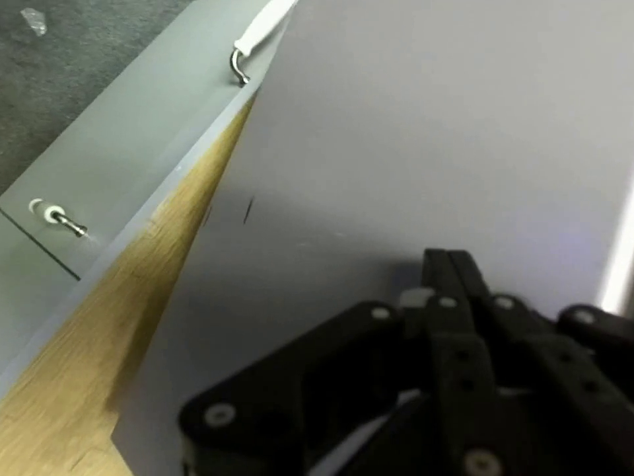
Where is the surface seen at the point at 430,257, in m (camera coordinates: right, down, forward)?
(0.037, 0.006, 0.156)

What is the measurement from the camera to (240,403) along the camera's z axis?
93 millimetres

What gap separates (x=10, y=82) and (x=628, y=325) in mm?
1193

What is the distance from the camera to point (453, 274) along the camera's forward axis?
5.64 inches

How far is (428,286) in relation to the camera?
0.15 m

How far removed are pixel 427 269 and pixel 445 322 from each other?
1.47 inches

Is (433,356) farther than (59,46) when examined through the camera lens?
No

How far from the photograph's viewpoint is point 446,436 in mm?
75

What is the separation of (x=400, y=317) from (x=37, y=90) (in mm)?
1153

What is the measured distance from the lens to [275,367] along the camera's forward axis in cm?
10.2

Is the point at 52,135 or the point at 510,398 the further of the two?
the point at 52,135

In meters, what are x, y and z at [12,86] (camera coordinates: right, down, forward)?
(-0.613, -0.306, 1.029)

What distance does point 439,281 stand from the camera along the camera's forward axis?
13.9cm

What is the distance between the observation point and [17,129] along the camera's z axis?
1.04 meters

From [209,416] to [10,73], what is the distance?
1.17 m

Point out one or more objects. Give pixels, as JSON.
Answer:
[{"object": "bottom drawer", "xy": [136, 145]}]

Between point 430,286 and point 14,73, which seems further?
point 14,73

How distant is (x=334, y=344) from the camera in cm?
10.9
